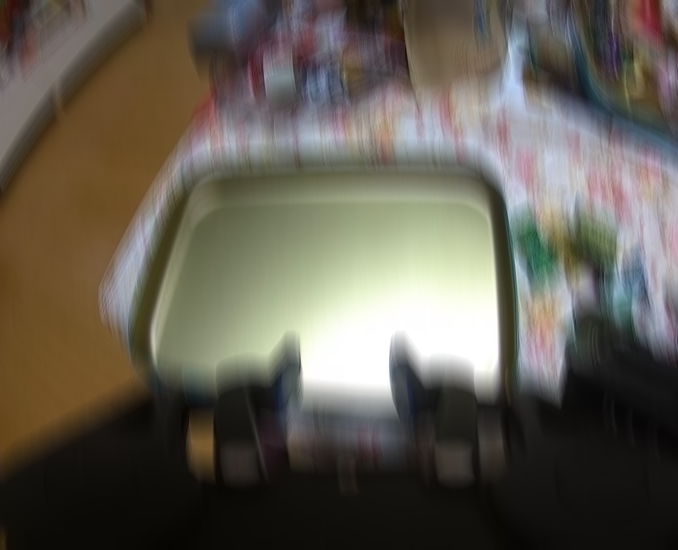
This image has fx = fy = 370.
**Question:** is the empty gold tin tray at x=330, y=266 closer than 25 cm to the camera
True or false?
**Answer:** False.

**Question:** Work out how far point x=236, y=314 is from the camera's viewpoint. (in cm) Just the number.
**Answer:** 30.6

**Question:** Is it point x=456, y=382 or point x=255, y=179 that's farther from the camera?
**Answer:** point x=255, y=179

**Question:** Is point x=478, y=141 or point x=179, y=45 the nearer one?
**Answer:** point x=478, y=141

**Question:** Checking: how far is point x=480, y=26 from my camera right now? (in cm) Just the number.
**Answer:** 30.6

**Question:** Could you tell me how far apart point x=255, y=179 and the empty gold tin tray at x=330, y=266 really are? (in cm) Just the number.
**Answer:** 12.6

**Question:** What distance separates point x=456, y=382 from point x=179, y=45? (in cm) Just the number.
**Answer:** 155.9

